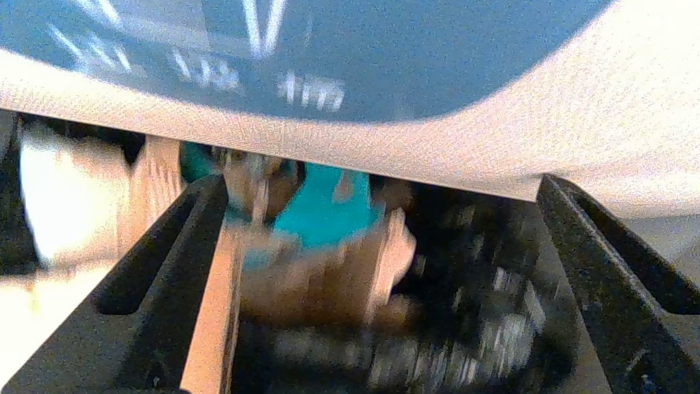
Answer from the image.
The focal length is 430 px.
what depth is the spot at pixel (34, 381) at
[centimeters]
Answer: approximately 6 cm
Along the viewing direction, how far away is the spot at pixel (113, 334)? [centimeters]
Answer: approximately 7 cm
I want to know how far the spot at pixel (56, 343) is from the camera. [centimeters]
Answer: approximately 7 cm
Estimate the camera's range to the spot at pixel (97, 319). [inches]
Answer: approximately 3 in
